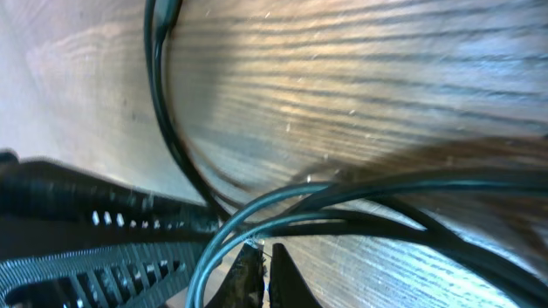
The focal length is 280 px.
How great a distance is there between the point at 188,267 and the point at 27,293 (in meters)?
0.05

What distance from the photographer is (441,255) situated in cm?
9.0

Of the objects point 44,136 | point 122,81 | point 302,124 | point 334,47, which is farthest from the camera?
point 44,136

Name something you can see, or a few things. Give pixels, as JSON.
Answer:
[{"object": "thin black flexible cables", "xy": [403, 198]}]

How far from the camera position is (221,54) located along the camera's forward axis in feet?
0.43

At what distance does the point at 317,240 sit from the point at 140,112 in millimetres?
172

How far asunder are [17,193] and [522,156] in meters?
0.15

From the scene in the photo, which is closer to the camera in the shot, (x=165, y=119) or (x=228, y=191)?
(x=228, y=191)

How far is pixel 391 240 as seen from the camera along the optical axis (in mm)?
101

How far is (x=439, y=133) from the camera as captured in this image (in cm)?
7.9

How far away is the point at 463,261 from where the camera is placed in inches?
3.35

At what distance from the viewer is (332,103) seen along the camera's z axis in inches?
3.91

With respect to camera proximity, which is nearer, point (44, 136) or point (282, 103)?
point (282, 103)

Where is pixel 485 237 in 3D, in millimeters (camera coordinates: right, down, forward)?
(59, 23, 79)

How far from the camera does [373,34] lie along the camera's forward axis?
0.08 metres

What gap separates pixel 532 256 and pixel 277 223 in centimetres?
7.8

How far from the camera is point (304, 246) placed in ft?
0.45

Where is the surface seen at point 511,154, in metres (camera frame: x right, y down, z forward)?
(0.058, 0.000, 0.069)
